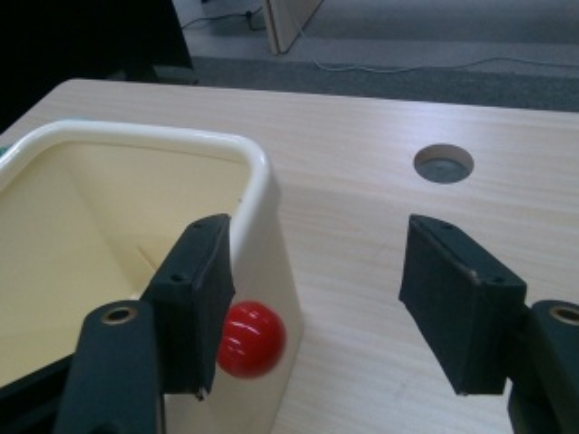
[INFO] camera depth of point x=471, y=94 (centimetres): 137
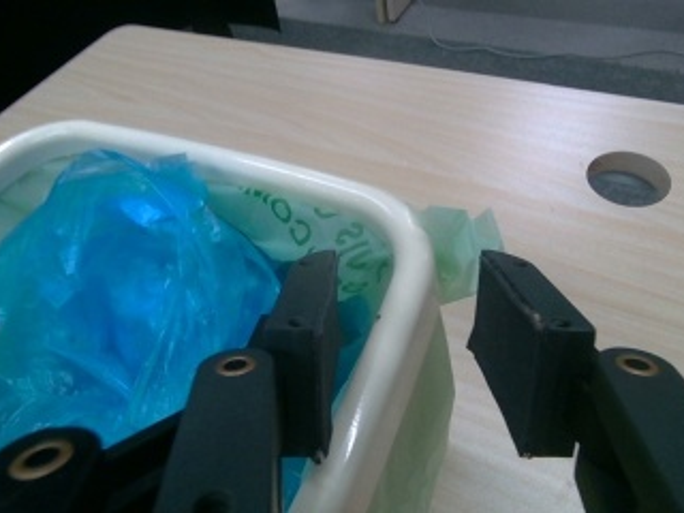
[INFO] camera depth of point x=396, y=103 (centimetres): 37
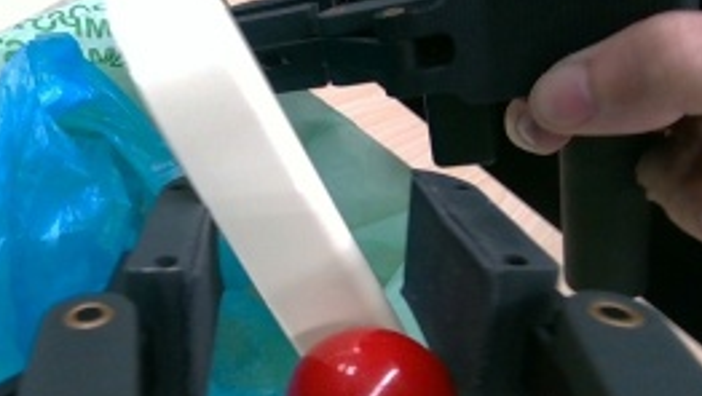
[INFO] camera depth of point x=432, y=317 (centimetres): 9
